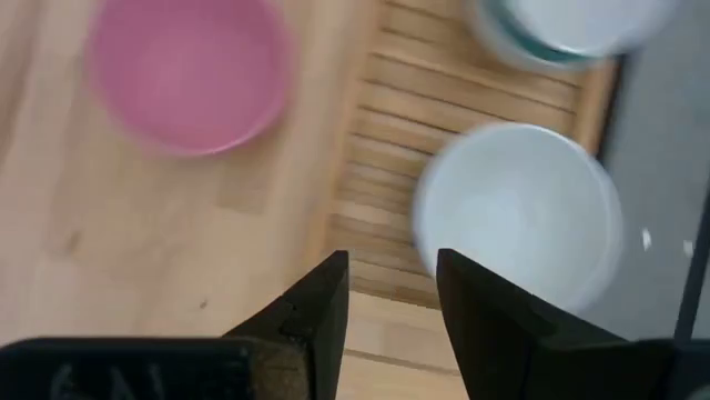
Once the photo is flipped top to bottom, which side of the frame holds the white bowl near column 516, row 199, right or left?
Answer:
right
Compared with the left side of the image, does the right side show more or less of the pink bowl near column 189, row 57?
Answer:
less
